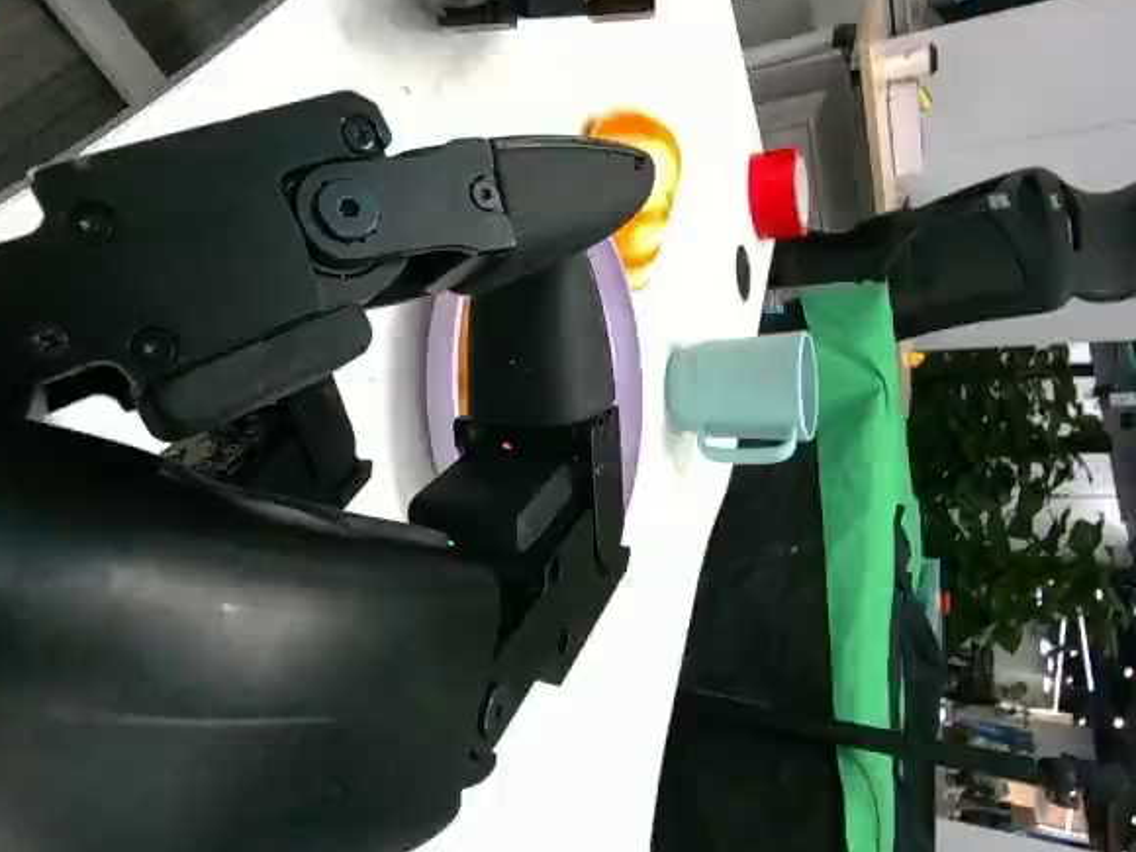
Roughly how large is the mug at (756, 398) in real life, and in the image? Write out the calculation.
Actual span ≈ 11.1 cm
Opposite edges: (666, 398), (817, 398)
Apparent span = 817 - 666 = 151 px
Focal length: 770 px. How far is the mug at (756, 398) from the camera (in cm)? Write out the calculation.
Depth = focal length * actual span / apparent span = 770 * 11.1 / 151 = 56.6 cm
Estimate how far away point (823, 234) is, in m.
1.497
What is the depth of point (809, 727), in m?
0.790
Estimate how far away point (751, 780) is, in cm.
78.6
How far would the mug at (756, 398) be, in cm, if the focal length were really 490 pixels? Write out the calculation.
Depth = focal length * actual span / apparent span = 490 * 11.1 / 151 = 36.0 cm
